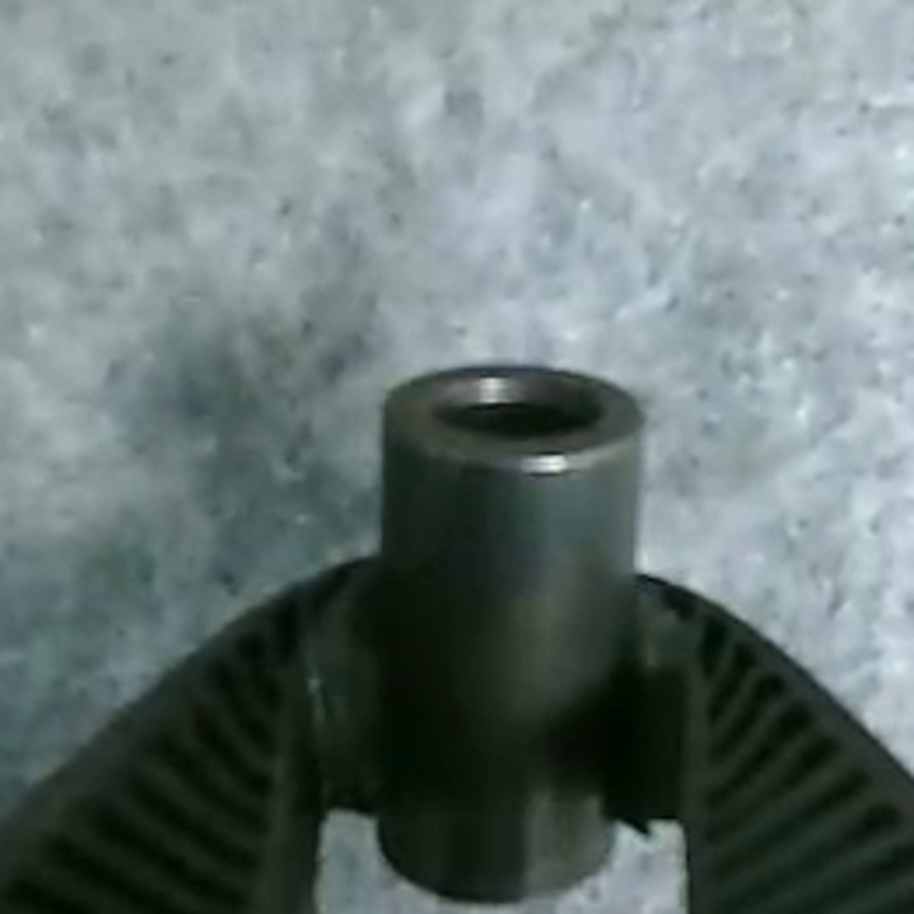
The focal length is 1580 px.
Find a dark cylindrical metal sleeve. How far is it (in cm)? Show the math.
Location: (499, 597)
Edge pixels: (493, 902), (510, 370)
Apparent size = √((510 − 493)² + (902 − 370)²) = 532 px
Actual size ≈ 3.8 cm
Distance = focal length × actual size / apparent size = 1580 × 3.8 / 532 = 11.3 cm
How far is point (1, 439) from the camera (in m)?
0.14
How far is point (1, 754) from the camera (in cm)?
13.6
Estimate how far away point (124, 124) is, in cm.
15.0
